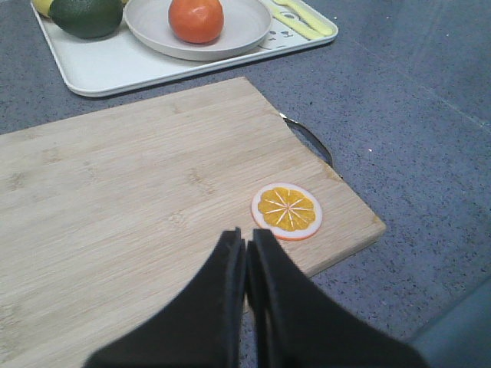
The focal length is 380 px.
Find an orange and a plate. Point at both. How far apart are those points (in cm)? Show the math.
Orange: pixel (195, 19), depth ≈ 46.5 cm
Plate: pixel (248, 18), depth ≈ 57.3 cm
Difference across the image ≈ 7.9 cm
Depth difference = 57.3 - 46.5 = 10.8 cm
Total distance = √(difference across the image² + depth difference²) = √(7.9² + 10.8²) = 13.4 cm
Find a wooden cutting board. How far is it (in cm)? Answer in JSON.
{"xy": [120, 197], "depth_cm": 30.9}
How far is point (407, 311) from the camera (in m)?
0.279
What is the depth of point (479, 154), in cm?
40.5
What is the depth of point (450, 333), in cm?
27.0
